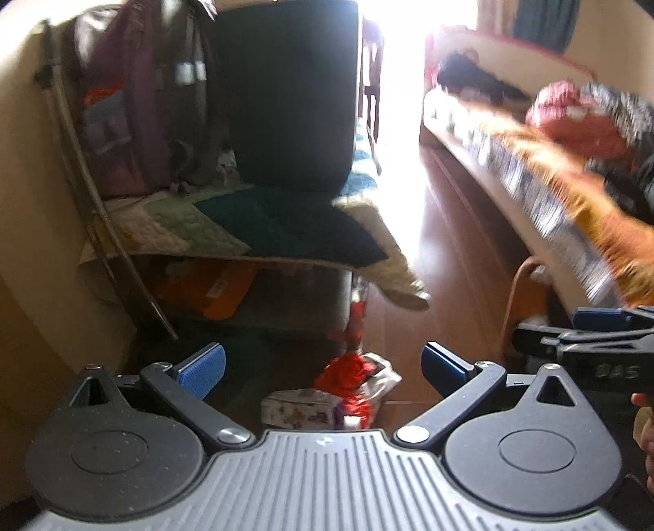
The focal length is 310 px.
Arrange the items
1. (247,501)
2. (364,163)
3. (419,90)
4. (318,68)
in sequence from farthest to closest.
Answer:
(419,90), (364,163), (318,68), (247,501)

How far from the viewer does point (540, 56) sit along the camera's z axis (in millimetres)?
1398

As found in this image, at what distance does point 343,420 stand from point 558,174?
0.81 meters

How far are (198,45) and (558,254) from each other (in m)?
0.93

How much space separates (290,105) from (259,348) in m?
0.52

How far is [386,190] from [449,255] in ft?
1.74

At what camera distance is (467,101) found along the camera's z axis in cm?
130.8

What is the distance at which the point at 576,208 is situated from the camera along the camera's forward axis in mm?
535

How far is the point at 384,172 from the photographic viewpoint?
1.60 meters

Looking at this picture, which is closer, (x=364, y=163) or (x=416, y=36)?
(x=364, y=163)

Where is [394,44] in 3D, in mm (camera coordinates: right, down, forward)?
(514, -1643, 1706)

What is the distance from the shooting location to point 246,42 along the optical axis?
0.36 m

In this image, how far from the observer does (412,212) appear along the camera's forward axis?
4.163ft

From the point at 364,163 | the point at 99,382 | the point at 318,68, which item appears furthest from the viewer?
the point at 364,163

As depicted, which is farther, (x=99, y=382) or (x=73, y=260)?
(x=73, y=260)

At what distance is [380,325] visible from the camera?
0.81 metres

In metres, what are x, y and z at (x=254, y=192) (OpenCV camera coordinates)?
(-0.116, -0.134, 0.492)

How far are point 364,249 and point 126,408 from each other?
1.393 ft

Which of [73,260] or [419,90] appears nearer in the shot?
[73,260]

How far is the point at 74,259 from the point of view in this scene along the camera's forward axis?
0.46 meters

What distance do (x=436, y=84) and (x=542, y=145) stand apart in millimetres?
1127

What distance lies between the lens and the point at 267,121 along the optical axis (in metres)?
0.46

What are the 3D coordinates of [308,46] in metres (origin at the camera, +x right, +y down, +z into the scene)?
(-0.022, -0.342, 0.370)
